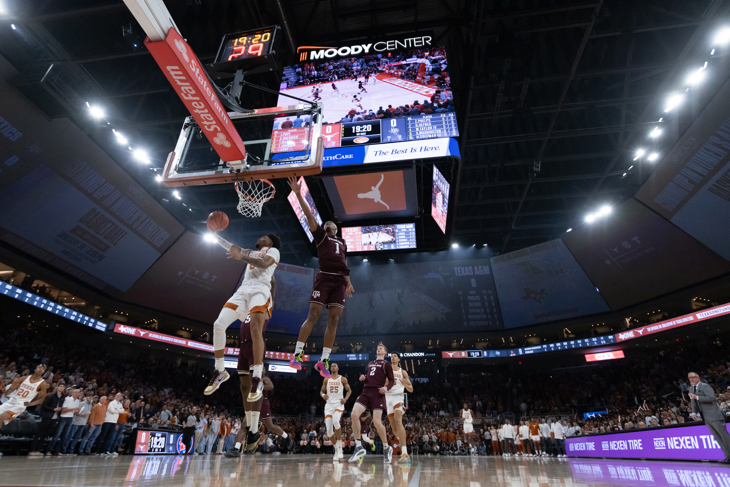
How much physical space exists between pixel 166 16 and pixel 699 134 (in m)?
15.1

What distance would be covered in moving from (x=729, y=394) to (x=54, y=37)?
21.8m

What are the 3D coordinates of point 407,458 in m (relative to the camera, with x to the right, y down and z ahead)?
(0.78, 3.89, 6.80)

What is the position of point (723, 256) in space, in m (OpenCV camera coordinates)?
(14.24, 0.51, 14.95)

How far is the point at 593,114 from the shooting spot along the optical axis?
45.1 feet

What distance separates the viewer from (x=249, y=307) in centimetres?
464

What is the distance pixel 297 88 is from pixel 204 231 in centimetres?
1122

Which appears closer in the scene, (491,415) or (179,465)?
(179,465)

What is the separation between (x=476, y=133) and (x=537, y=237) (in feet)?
36.0

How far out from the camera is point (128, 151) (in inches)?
516

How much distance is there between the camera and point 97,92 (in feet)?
38.3

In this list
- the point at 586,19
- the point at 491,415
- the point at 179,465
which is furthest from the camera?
the point at 491,415

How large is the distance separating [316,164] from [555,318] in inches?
828

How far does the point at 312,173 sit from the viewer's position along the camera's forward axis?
5.56 meters

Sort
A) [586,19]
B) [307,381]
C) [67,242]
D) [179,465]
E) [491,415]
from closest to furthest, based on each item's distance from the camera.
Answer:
[179,465], [586,19], [67,242], [491,415], [307,381]

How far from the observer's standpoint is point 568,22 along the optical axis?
10.2 meters

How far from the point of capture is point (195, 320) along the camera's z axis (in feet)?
71.8

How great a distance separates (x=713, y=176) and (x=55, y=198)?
71.8ft

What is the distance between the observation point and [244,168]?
5629 millimetres

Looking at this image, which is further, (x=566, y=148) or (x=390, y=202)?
(x=566, y=148)

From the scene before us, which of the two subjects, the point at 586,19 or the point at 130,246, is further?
the point at 130,246

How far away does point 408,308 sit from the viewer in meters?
24.3

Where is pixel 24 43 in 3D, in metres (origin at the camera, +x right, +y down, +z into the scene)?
(-8.88, -5.21, 9.80)
